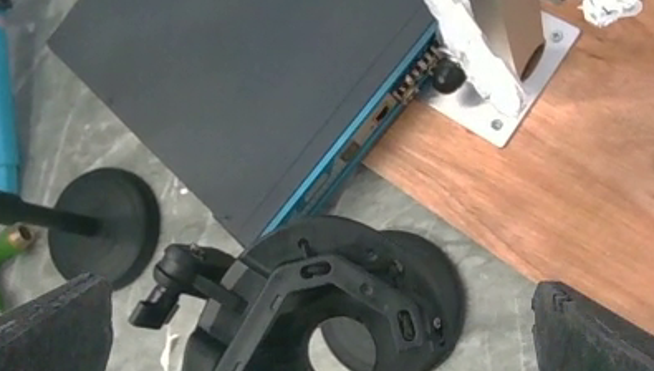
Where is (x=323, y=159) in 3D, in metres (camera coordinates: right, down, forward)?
(-0.002, -0.018, 0.503)

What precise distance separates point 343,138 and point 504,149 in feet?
0.37

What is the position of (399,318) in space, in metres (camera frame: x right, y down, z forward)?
(0.026, 0.047, 0.250)

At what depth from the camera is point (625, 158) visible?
47.4 cm

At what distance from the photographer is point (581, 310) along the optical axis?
0.12 meters

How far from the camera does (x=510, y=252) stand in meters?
0.49

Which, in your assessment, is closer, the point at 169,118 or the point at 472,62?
the point at 472,62

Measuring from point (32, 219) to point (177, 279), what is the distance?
320 mm

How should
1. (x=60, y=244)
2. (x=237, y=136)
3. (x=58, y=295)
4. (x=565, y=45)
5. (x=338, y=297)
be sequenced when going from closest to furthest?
1. (x=58, y=295)
2. (x=338, y=297)
3. (x=565, y=45)
4. (x=237, y=136)
5. (x=60, y=244)

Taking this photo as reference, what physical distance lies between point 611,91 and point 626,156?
46mm

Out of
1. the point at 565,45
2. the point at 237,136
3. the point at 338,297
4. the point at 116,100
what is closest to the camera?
the point at 338,297

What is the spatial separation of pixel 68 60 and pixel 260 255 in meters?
0.42

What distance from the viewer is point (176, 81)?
0.57 metres

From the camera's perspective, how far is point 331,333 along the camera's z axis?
53.0 cm

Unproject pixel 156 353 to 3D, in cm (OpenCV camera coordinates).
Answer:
(-14.1, 14.0, 59.7)

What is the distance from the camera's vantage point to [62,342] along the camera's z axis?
0.12 meters

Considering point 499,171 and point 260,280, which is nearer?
point 260,280

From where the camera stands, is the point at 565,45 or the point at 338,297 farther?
the point at 565,45

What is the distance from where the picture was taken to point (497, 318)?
498 mm

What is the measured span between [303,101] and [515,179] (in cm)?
16.0

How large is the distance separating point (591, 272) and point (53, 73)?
1.712 feet

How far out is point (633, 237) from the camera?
463 millimetres

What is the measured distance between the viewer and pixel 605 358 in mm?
104
